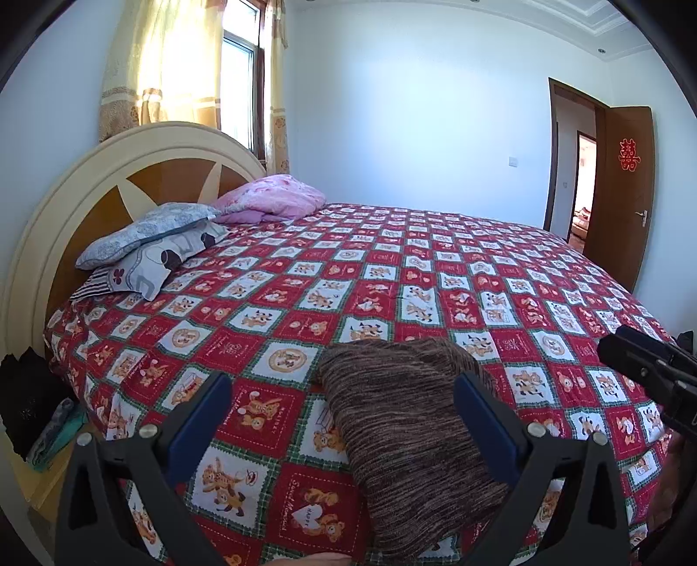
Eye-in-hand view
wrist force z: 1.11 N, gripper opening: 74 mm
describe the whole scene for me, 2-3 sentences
A bedroom with a large bed under a red and white patchwork-print cover with cartoon animals. Pillows and a pink bundle of bedding sit near the curved headboard by a curtained window, and a brown knit-looking cloth lies on the near side. Dark gripper fingers show in the foreground, and a brown door stands open at the far right.
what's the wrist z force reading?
1.11 N
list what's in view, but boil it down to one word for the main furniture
Bed
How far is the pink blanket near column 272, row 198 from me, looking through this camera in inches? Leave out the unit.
41.2
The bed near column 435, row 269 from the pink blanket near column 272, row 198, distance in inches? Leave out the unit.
30.0
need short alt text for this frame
Bedroom seen from a gripper camera
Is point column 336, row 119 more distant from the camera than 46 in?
yes
